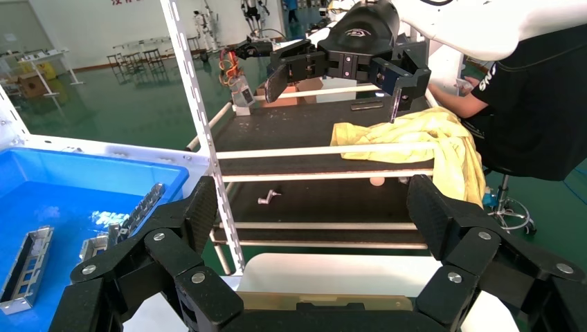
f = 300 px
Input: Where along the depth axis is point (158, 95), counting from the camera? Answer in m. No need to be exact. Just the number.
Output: 4.7
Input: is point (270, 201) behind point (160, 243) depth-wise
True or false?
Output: True
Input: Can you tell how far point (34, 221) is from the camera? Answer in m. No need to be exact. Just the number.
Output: 0.5
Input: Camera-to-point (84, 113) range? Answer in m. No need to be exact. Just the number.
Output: 4.1
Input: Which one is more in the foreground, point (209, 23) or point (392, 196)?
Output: point (392, 196)
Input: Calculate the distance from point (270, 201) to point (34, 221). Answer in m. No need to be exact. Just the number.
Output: 1.1
